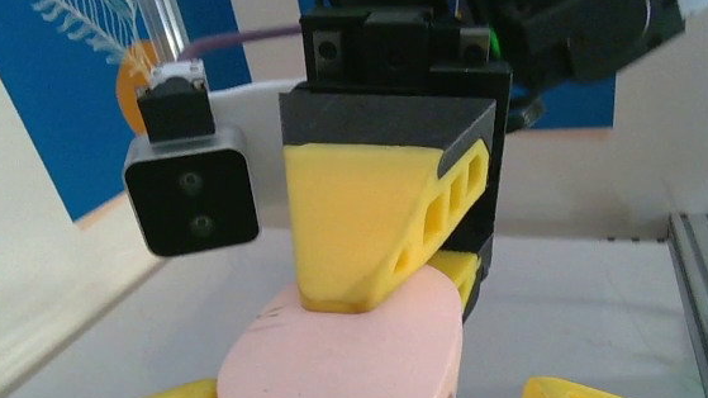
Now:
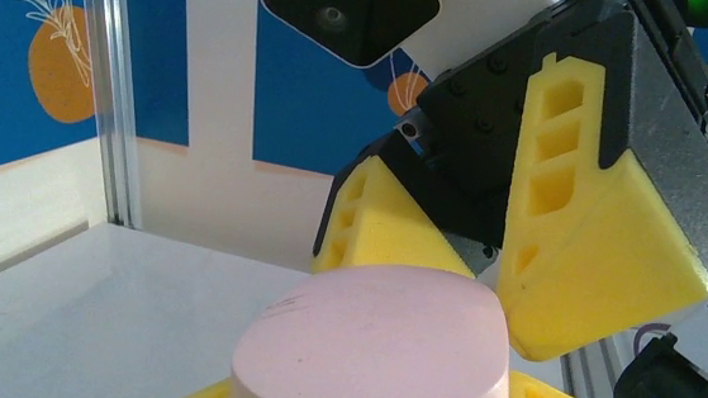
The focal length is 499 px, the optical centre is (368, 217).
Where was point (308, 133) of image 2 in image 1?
hidden
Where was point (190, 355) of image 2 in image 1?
hidden
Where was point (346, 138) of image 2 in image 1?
hidden
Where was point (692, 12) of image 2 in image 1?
moved
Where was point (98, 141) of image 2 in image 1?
hidden
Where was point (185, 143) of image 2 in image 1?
hidden
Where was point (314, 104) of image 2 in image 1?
hidden
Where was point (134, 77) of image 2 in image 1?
hidden
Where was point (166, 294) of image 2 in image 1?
[278, 278]
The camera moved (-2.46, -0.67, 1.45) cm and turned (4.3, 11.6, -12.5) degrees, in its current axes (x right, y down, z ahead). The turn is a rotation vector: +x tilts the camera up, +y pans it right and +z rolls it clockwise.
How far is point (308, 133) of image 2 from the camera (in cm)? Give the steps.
In image 1: hidden, so can't triangulate
Estimated depth ≈ 73.1 cm
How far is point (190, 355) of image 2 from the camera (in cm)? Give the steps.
In image 1: hidden, so can't triangulate
Estimated depth ≈ 53.5 cm
